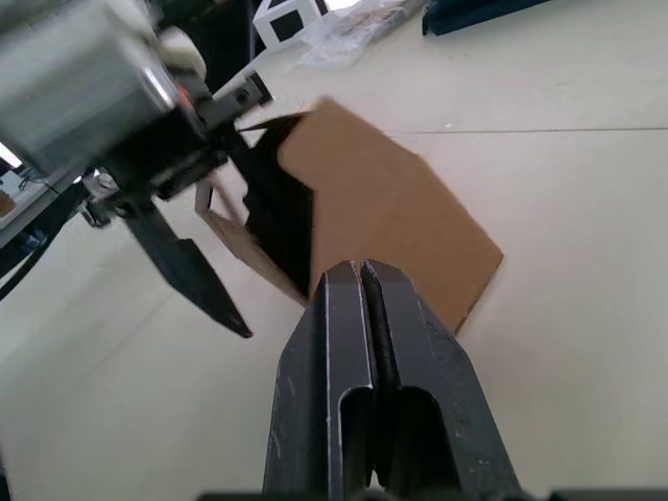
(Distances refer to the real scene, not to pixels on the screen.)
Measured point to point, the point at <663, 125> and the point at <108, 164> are 11.0 inches apart.
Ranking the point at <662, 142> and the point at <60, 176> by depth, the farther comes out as the point at <662, 142>.
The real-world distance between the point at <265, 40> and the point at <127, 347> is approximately 25.5 inches.
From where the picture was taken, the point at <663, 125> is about 8.9 inches away.
